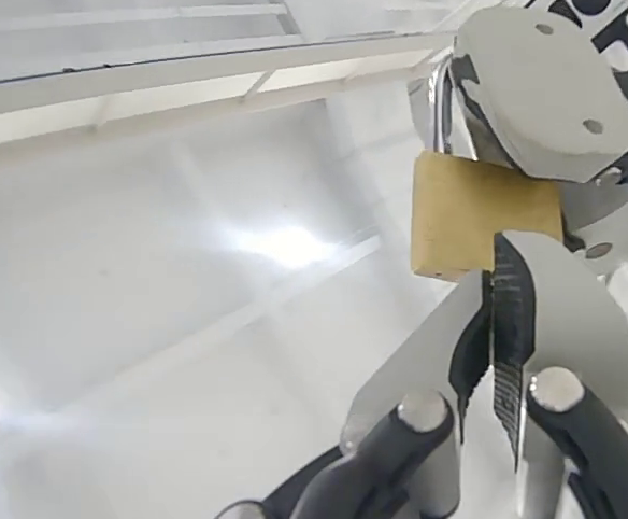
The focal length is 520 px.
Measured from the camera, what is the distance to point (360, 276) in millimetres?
3836

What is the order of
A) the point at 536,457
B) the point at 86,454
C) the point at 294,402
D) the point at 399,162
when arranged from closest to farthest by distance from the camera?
the point at 536,457 < the point at 86,454 < the point at 294,402 < the point at 399,162

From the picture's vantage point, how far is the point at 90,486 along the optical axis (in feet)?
8.999

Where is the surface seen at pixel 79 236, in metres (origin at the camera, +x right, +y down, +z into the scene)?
(-1.213, -0.120, 3.125)

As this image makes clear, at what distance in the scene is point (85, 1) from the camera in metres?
3.416

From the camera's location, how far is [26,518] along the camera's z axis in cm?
260.2

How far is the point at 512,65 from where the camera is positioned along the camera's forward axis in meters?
0.142

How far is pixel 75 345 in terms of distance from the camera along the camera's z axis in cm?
290.4

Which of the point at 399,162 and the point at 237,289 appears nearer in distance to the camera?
the point at 237,289

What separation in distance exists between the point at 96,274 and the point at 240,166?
3.700ft

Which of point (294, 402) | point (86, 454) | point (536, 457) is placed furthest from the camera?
point (294, 402)

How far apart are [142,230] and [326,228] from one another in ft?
3.909

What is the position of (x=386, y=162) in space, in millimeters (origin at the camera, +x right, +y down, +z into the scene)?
(565, -762, 4063)

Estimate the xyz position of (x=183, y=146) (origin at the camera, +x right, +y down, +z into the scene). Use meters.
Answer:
(-0.783, -0.698, 3.536)

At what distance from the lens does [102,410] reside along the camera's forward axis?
112.24 inches

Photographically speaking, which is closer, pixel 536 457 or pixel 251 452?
pixel 536 457

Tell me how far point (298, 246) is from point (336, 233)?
32.8cm

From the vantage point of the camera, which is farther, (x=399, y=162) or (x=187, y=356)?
(x=399, y=162)

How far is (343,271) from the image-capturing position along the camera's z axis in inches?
148.69

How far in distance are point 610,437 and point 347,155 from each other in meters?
4.027

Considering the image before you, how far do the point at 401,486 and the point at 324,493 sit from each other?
0.013 metres

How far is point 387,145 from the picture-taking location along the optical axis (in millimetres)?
4097

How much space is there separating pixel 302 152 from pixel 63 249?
5.488 feet
